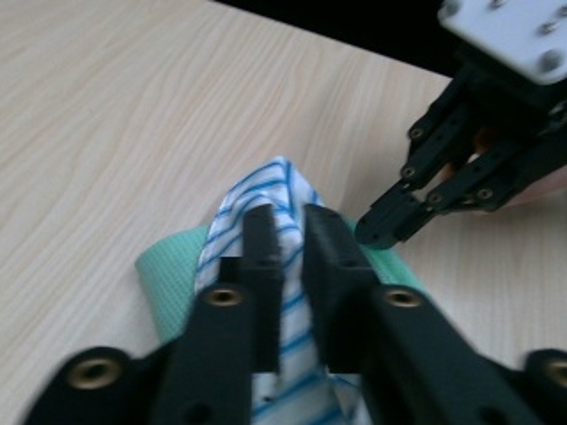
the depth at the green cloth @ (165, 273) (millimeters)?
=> approximately 196 mm
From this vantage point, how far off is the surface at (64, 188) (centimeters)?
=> approximately 23.6 cm
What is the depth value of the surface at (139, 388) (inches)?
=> approximately 2.2 in
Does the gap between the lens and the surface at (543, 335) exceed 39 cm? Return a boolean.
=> false
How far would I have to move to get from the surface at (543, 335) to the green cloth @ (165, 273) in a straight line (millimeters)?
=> approximately 221 mm
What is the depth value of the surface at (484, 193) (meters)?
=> approximately 0.194 m
